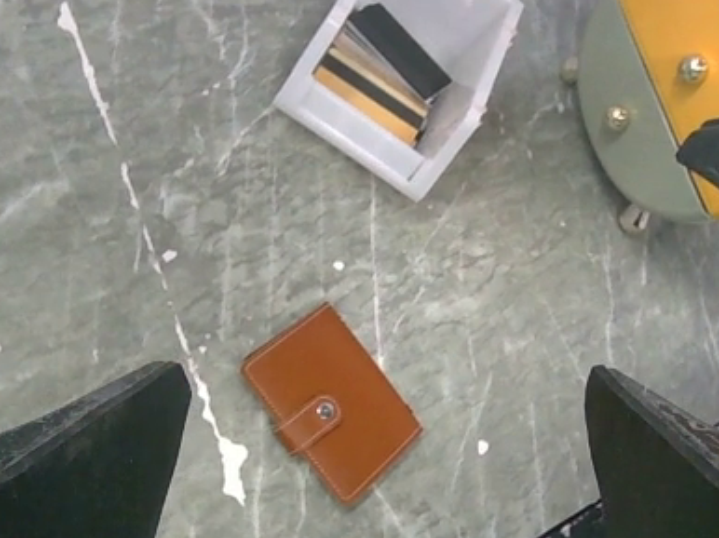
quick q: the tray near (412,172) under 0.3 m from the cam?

No.

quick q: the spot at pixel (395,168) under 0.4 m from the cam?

No.

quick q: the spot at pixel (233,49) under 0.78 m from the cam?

Yes.

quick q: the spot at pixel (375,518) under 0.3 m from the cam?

No.

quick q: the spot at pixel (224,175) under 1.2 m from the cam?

Yes.

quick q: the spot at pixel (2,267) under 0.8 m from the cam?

Yes.

